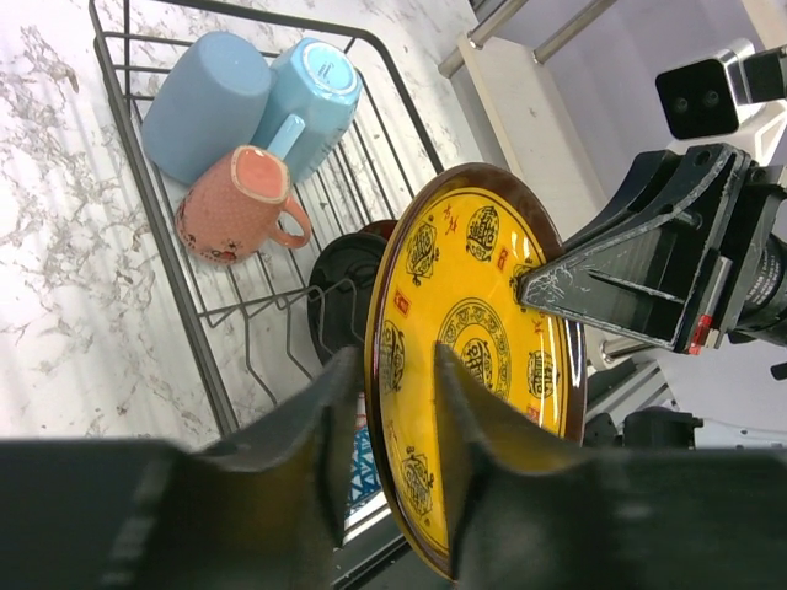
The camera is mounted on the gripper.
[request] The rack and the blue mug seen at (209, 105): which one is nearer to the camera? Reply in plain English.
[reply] Going with the blue mug.
